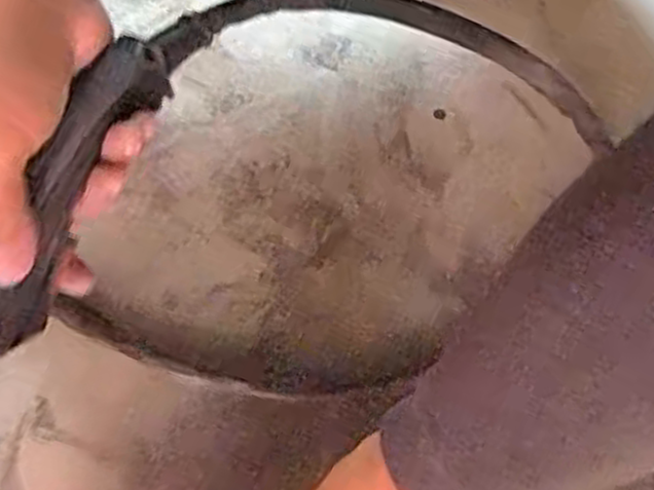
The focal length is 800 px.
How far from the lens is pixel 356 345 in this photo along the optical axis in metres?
0.561

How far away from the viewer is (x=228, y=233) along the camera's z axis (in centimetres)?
59.6

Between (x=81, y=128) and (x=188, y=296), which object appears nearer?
(x=81, y=128)

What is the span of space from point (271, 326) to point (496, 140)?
0.225m

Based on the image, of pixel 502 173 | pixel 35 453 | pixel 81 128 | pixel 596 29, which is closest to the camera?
pixel 81 128

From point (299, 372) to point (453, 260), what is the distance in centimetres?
13.7

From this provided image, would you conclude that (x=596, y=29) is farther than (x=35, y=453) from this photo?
Yes

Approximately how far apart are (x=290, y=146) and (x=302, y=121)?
2.4 centimetres

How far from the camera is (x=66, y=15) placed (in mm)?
359

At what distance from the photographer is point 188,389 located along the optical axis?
553mm

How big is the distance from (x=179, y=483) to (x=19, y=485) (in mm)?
104

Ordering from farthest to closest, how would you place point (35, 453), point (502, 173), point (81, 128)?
1. point (502, 173)
2. point (35, 453)
3. point (81, 128)

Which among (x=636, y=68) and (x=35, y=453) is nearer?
(x=35, y=453)

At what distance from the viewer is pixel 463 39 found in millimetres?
536

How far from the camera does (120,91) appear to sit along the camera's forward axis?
382mm

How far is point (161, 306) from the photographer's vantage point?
0.573m

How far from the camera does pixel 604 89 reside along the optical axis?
2.252 ft

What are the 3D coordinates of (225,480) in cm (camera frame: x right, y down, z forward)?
(-6.5, 15.4, 53.1)

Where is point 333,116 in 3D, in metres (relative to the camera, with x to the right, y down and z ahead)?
(0.006, -0.102, 0.632)

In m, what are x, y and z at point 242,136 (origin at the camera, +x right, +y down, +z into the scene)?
(-0.065, -0.085, 0.626)

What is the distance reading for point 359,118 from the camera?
24.93 inches

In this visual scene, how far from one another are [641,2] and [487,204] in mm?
254

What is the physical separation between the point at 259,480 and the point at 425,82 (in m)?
0.331
